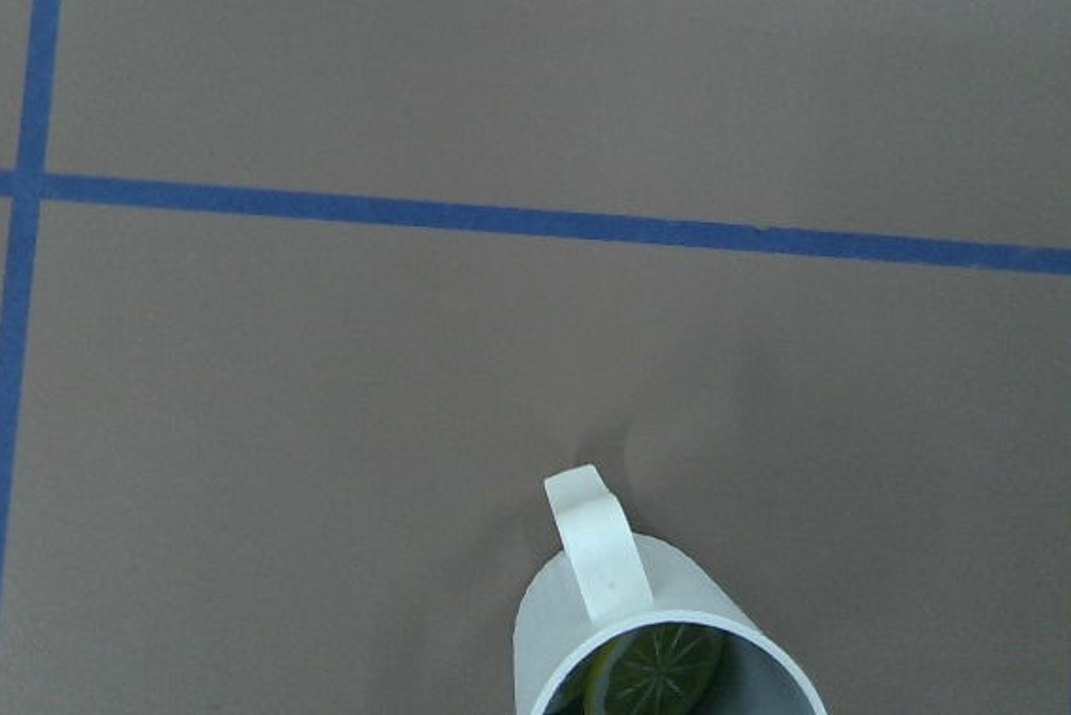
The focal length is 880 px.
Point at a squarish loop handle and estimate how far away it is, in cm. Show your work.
Location: (591, 523)
Opposite edges: (565, 553), (629, 530)
Apparent size = √((629 − 565)² + (553 − 530)²) = 68 px
Real size ≈ 1.8 cm
Distance from the camera = focal length × real size ÷ apparent size = 880 × 1.8 ÷ 68 = 23.3 cm
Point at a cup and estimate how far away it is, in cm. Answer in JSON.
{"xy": [617, 580], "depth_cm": 23.5}
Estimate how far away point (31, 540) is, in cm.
31.0
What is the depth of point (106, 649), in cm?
30.9
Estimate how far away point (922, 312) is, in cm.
32.8
